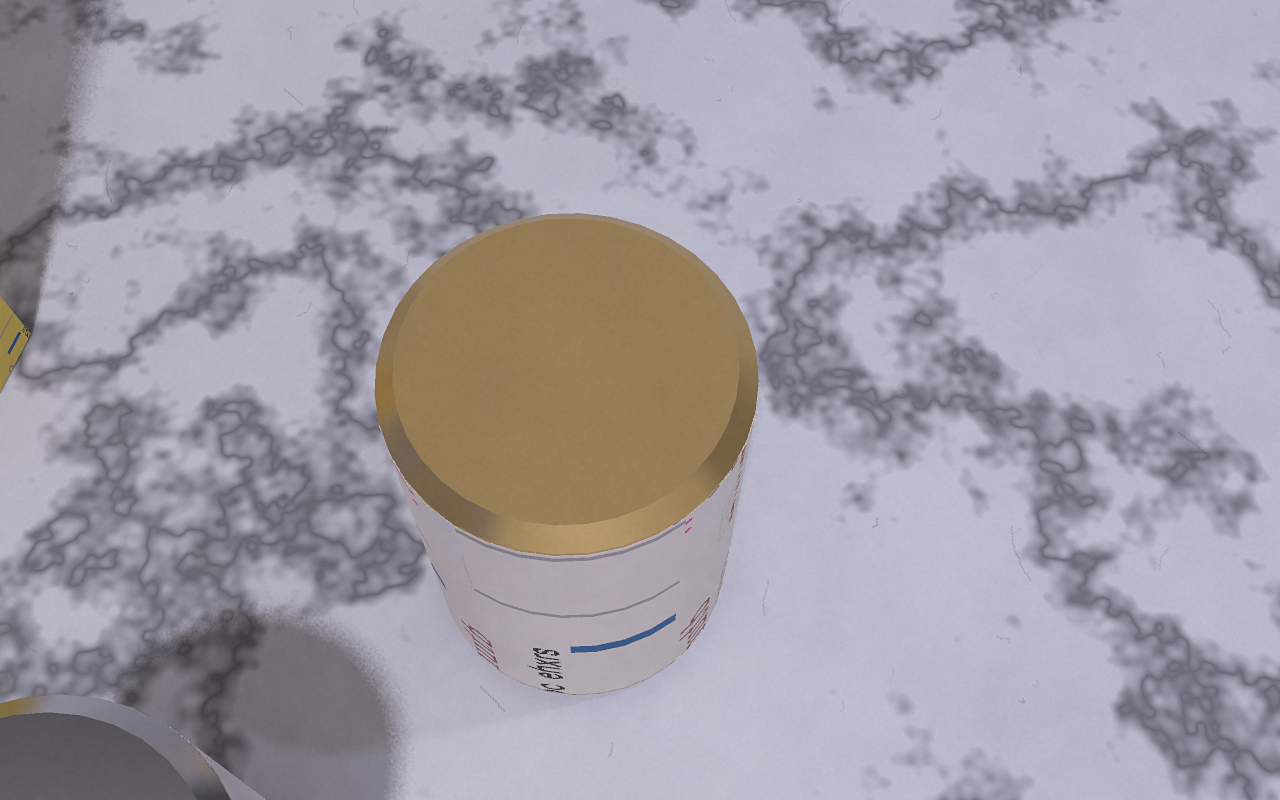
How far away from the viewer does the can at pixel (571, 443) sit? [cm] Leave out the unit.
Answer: 25.0
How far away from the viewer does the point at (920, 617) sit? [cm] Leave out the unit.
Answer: 35.0
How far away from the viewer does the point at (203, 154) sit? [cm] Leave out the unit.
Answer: 41.3
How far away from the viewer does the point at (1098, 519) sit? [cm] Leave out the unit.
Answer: 36.2
